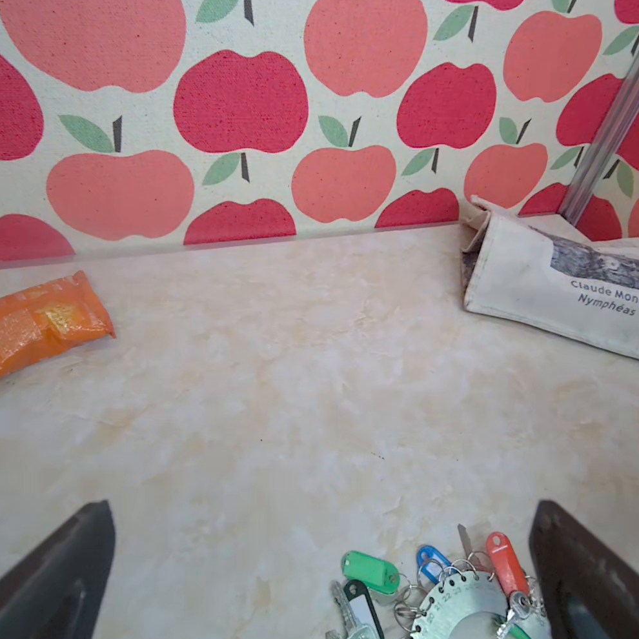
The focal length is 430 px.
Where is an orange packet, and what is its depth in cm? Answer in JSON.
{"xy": [22, 328], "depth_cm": 44.3}
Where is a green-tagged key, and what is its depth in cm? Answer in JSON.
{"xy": [370, 570], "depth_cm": 36.5}
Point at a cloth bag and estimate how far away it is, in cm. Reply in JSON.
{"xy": [624, 295], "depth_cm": 59.6}
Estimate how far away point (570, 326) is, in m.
0.608
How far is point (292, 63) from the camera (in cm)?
58.5
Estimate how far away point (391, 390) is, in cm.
51.0
